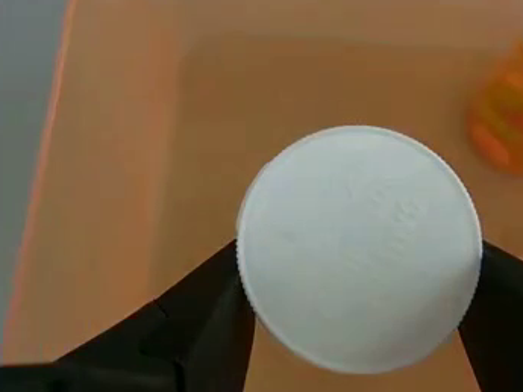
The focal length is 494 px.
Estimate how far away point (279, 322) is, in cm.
8.9
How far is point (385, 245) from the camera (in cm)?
9.3
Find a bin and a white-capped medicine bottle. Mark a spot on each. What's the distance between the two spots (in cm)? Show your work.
Bin: at (334, 82), depth ~ 18.0 cm
White-capped medicine bottle: at (361, 244), depth ~ 9.3 cm
Gap across the image ~ 4.7 cm
Depth gap = 18.0 - 9.3 = 8.7 cm
Total distance = sqrt(gap across the image**2 + depth gap**2) = sqrt(4.7**2 + 8.7**2) = 9.9 cm
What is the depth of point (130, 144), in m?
0.173
